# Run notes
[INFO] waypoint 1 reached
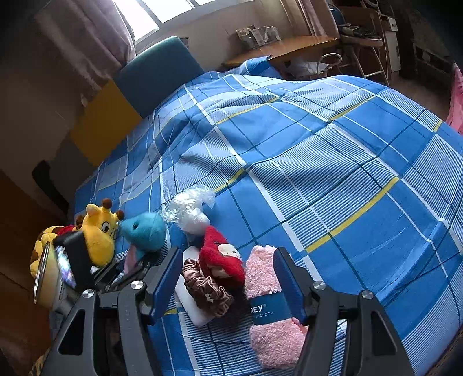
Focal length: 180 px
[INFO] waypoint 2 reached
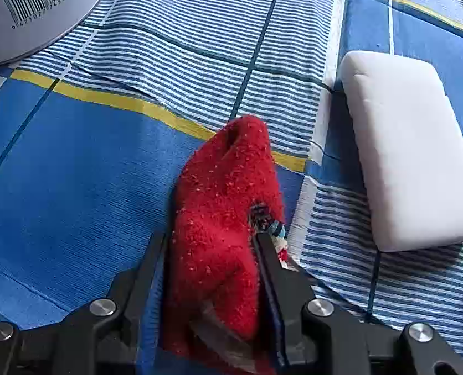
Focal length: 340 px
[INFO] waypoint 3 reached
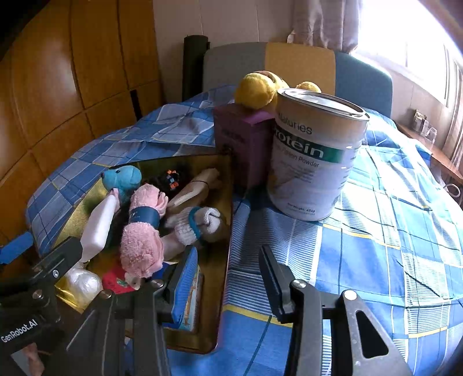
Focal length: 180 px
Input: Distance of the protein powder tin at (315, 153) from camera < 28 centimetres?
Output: yes
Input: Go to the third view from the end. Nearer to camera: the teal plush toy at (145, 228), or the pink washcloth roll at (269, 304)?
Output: the pink washcloth roll
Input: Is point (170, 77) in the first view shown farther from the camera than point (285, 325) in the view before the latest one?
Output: yes
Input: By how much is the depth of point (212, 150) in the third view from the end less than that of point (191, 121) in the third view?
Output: 21.1 centimetres
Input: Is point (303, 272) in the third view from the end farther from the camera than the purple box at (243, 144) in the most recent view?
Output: no
